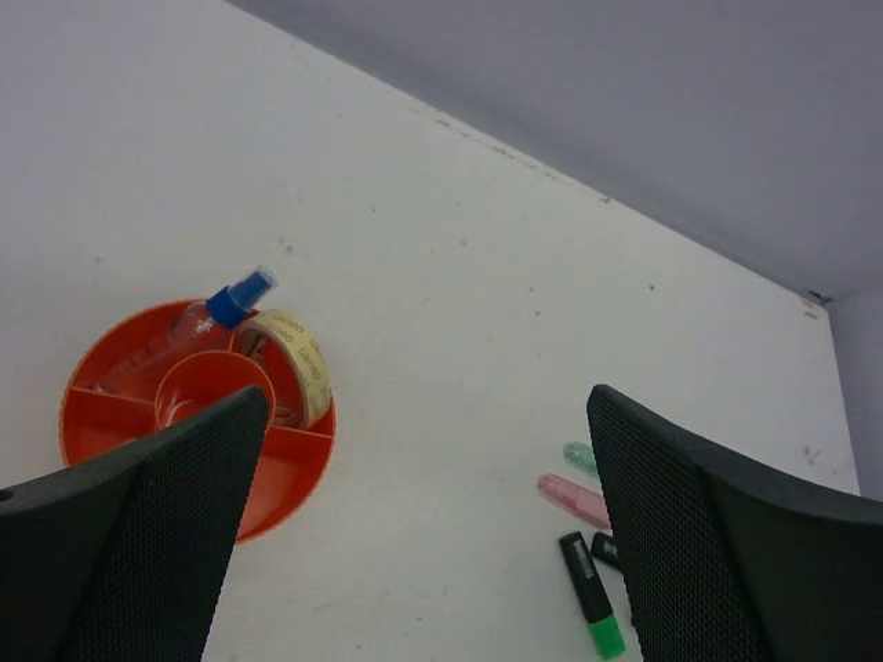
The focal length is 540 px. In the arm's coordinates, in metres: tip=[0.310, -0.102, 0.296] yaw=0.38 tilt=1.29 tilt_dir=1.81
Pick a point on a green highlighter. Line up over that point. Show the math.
Green highlighter: at (604, 633)
Where the gripper would land: (283, 506)
Gap right in the image ≈ 0.295 m
Gap up in the image ≈ -0.087 m
Image right, in the arm's axes = (cos(yaw), sin(yaw)) = (cos(0.38), sin(0.38)) = (0.929, 0.371)
Image up, in the arm's axes = (-sin(yaw), cos(yaw)) = (-0.371, 0.929)
Move = gap right × image right + gap up × image up = 0.295 × (0.929, 0.371) + (-0.087) × (-0.371, 0.929) = (0.306, 0.029) m
New position = tip + move = (0.310, -0.102) + (0.306, 0.029) = (0.616, -0.073) m
Length of the move = √(0.306² + 0.029²) = 0.307 m
Lined up before the move (within 0.02 m)? 0.307 ≥ 0.02, so no
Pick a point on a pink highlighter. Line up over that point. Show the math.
Pink highlighter: at (587, 504)
Where the gripper would land: (283, 506)
Gap right in the image ≈ 0.289 m
Gap up in the image ≈ 0.022 m
Image right, in the arm's axes = (cos(yaw), sin(yaw)) = (cos(0.38), sin(0.38)) = (0.929, 0.371)
Image up, in the arm's axes = (-sin(yaw), cos(yaw)) = (-0.371, 0.929)
Move = gap right × image right + gap up × image up = 0.289 × (0.929, 0.371) + 0.022 × (-0.371, 0.929) = (0.260, 0.128) m
New position = tip + move = (0.310, -0.102) + (0.260, 0.128) = (0.570, 0.026) m
Length of the move = √(0.260² + 0.128²) = 0.290 m
Lined up before the move (within 0.02 m)? 0.290 ≥ 0.02, so no
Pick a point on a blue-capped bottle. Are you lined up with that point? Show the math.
Blue-capped bottle: at (203, 327)
Where the gripper would land: (283, 506)
Gap right in the image ≈ -0.063 m
Gap up in the image ≈ 0.098 m
Image right, in the arm's axes = (cos(yaw), sin(yaw)) = (cos(0.38), sin(0.38)) = (0.929, 0.371)
Image up, in the arm's axes = (-sin(yaw), cos(yaw)) = (-0.371, 0.929)
Move = gap right × image right + gap up × image up = -0.063 × (0.929, 0.371) + 0.098 × (-0.371, 0.929) = (-0.095, 0.068) m
New position = tip + move = (0.310, -0.102) + (-0.095, 0.068) = (0.215, -0.034) m
Length of the move = √((-0.095)² + 0.068²) = 0.117 m
Lined up (within 0.02 m)? 0.117 ≥ 0.02, so no
